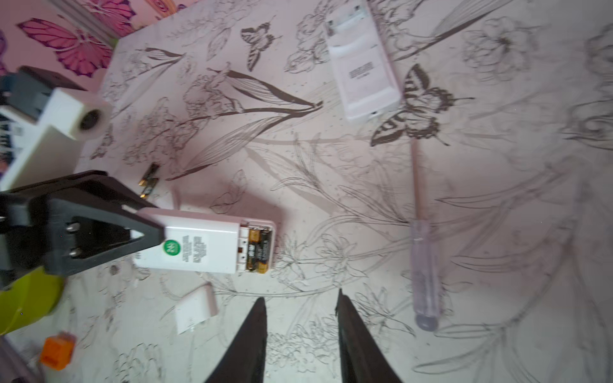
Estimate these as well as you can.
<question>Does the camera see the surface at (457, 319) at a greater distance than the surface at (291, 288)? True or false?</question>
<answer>false</answer>
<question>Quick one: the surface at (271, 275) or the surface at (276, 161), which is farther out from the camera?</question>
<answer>the surface at (276, 161)</answer>
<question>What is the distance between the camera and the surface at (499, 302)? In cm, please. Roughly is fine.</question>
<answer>15 centimetres</answer>
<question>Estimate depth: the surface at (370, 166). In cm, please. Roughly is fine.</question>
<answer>21 centimetres</answer>
